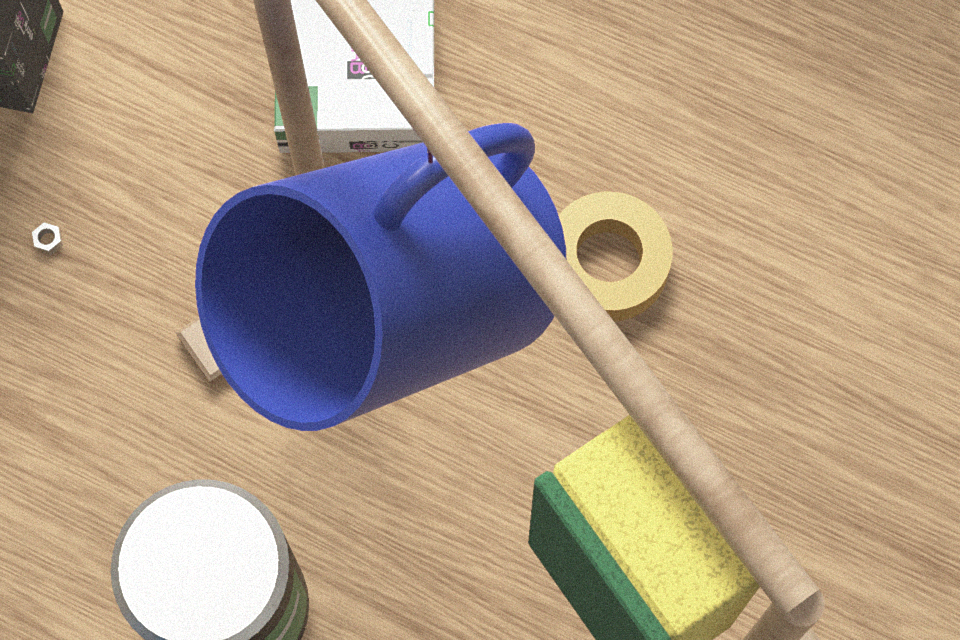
The distance separating the sponge at pixel column 634, row 544 and point column 282, row 129 is roughly 18.1 inches.
The camera sees the mug at pixel column 411, row 260 at a depth of 26.1 inches.
In the comparison between the can at pixel column 208, row 568 and the sponge at pixel column 634, row 544, the closer to the camera is the sponge.
The depth at point column 282, row 129 is 39.1 inches.
Of point column 323, row 245 and point column 303, row 48, the shallower in depth is point column 323, row 245.
Comparing point column 200, row 565 with point column 506, row 401, the object at greater depth is point column 506, row 401.
